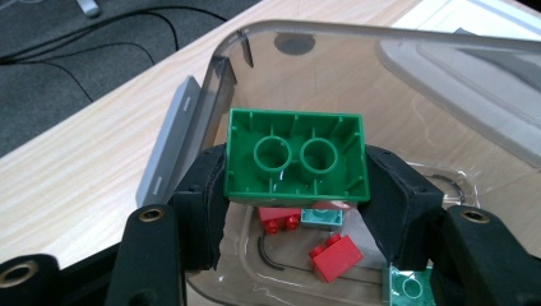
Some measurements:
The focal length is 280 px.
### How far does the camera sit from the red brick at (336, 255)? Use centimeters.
About 20.1cm.

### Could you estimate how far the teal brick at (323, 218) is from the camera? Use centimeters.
About 21.8cm.

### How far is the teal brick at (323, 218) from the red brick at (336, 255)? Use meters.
About 0.029m.

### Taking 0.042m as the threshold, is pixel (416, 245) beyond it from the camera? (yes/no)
Yes.

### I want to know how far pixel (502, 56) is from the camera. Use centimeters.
About 15.4cm.

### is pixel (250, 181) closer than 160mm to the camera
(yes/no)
Yes.

